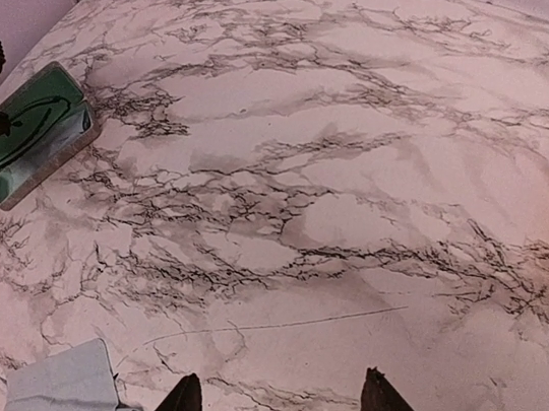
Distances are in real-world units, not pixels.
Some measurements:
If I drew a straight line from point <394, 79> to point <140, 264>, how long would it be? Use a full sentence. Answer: The real-world distance between point <394, 79> and point <140, 264> is approximately 280 millimetres.
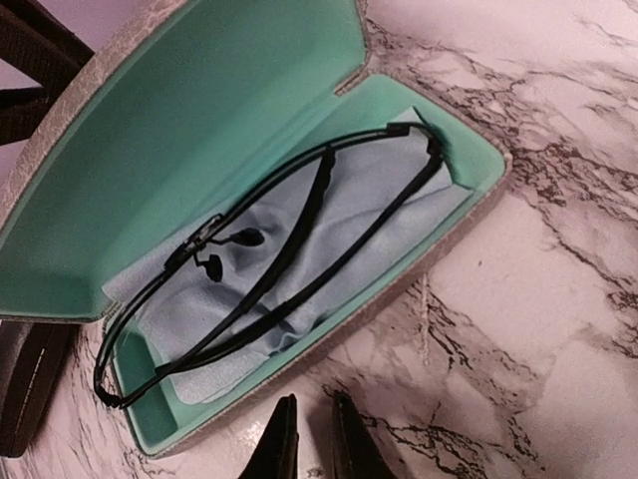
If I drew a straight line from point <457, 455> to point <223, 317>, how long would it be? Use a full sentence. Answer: The real-world distance between point <457, 455> and point <223, 317> is approximately 87 millimetres.
